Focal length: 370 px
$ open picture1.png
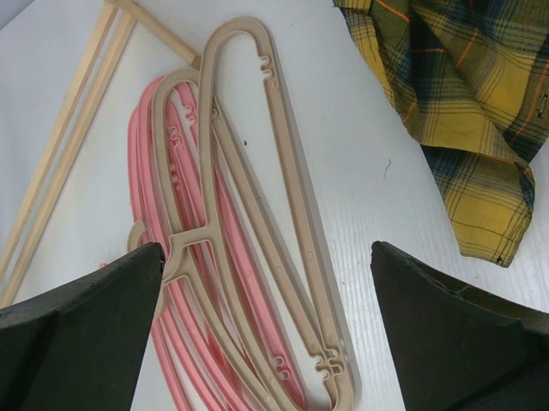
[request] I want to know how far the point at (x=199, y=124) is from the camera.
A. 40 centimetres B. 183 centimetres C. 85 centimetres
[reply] A
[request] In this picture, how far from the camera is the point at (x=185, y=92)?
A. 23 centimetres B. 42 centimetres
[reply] B
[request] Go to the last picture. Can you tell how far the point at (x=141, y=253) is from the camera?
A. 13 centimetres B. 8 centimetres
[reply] A
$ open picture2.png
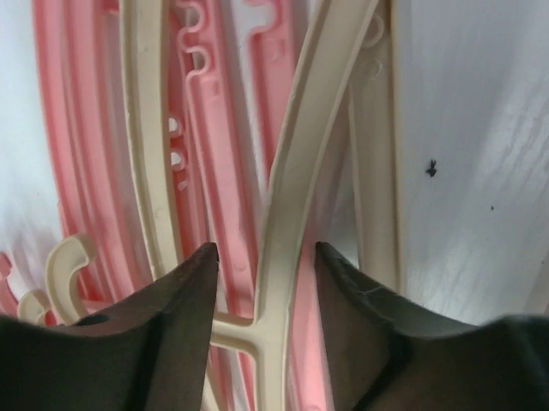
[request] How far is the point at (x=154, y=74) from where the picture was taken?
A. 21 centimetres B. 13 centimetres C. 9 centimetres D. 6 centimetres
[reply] B
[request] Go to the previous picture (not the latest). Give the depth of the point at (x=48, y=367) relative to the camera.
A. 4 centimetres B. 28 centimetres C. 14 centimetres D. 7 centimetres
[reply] D
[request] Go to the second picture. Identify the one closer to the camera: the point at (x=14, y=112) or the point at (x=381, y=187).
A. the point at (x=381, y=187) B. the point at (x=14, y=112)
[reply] A
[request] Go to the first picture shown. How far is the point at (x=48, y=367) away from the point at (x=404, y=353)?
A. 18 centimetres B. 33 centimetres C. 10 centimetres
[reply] C
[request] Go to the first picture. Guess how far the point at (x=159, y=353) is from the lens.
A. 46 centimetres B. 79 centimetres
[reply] A
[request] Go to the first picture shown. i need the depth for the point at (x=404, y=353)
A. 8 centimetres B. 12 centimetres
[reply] B
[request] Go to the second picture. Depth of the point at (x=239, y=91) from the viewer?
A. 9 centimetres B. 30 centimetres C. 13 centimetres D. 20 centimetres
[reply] C
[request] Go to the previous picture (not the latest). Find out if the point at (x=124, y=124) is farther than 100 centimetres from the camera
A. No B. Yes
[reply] A
